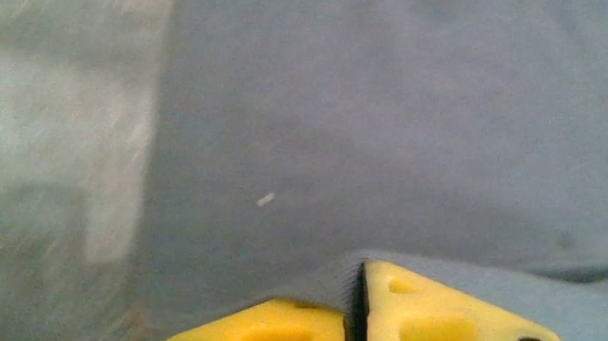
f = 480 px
[request] What is the lateral distance, with direction, from the gripper tips to the grey cloth @ 456,40 in inches? Digits only. Positive means right.
[reply] 2
[request] how far is the grey cloth @ 456,40 in front of gripper along the direction its pointing
Give it in inches. Digits only.
[reply] 6
